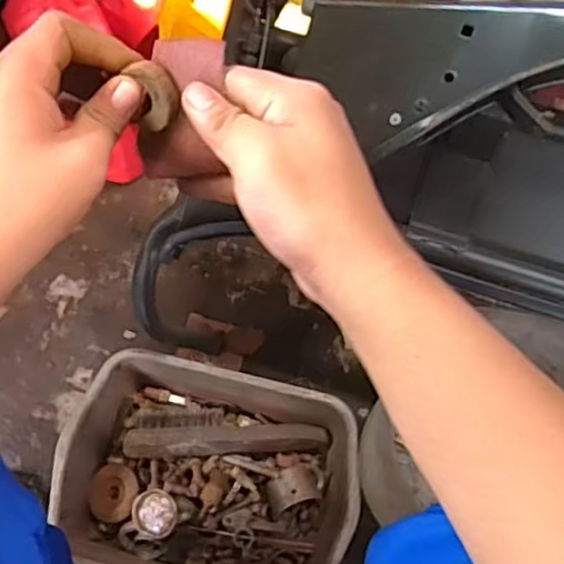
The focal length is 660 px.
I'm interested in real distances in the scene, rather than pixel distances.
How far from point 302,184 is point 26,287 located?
0.754 metres

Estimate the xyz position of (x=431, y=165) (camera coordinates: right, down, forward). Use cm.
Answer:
(14.2, -11.1, 64.8)

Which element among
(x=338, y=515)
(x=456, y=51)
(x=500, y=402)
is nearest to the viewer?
(x=500, y=402)

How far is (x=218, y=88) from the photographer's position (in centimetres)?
33.8

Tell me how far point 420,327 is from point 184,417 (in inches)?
22.61

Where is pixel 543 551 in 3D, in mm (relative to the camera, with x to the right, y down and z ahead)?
(109, 113, 277)

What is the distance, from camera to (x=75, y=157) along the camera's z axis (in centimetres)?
32.5

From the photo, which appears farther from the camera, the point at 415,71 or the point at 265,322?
the point at 265,322

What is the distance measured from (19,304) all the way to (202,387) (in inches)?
12.66

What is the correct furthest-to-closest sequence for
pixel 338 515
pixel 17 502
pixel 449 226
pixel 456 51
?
pixel 338 515 → pixel 449 226 → pixel 456 51 → pixel 17 502

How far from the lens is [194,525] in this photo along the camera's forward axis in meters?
0.783

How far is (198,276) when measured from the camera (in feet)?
3.172

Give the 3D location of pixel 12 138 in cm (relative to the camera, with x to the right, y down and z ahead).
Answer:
(-13.1, -7.0, 32.0)

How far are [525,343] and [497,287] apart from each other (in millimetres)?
117

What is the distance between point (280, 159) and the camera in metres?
0.301

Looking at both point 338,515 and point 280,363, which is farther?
point 280,363

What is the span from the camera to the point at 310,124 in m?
0.307

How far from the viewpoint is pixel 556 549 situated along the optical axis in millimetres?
276

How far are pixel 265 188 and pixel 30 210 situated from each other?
0.377 feet

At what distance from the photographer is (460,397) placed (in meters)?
0.292

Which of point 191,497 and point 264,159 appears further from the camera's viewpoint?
point 191,497

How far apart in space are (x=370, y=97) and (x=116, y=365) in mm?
457

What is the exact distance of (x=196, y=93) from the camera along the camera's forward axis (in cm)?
33.3
